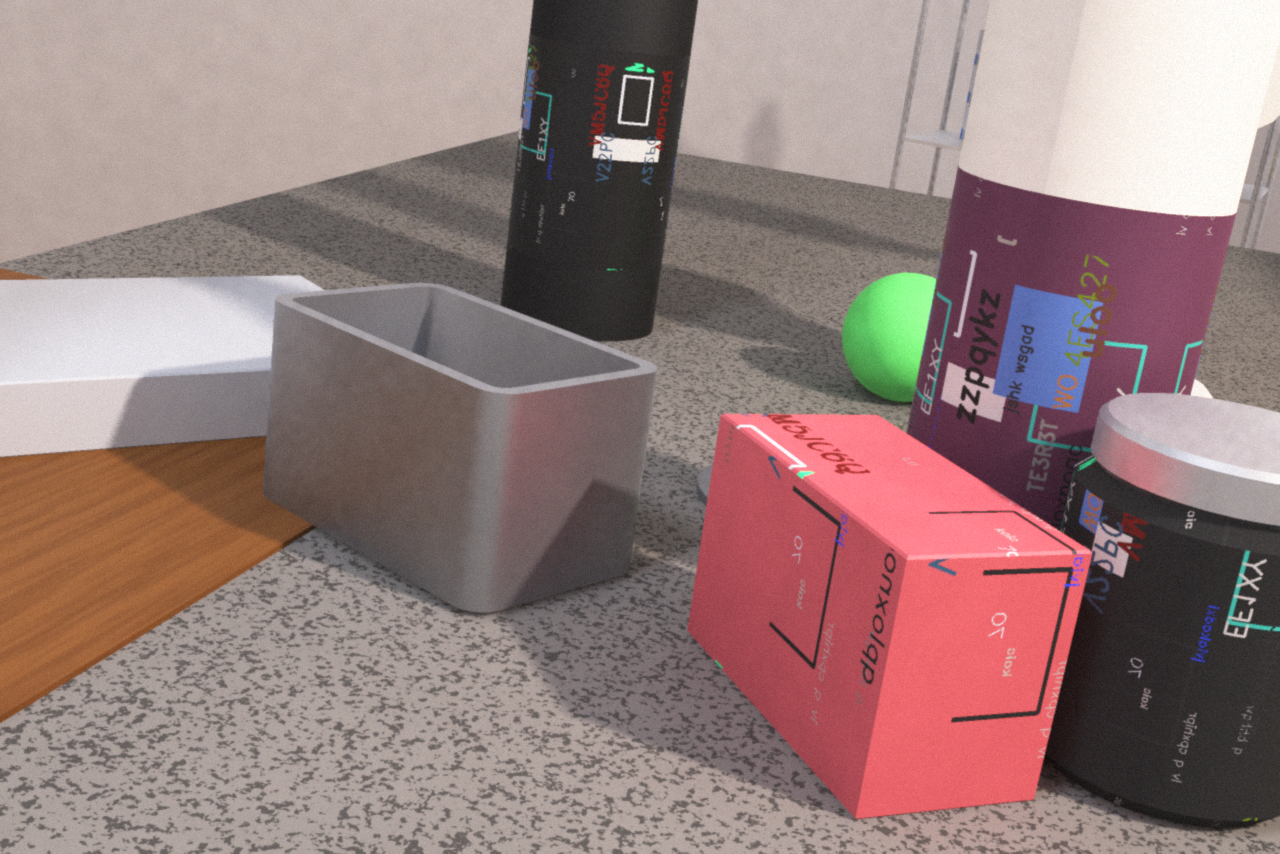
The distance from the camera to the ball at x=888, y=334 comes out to seventy-eight centimetres.
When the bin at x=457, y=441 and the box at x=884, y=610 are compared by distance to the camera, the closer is the box.
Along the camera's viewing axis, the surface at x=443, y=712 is forty-three centimetres out.
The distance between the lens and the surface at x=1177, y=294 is forty-seven centimetres.
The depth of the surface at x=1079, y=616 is forty-three centimetres.
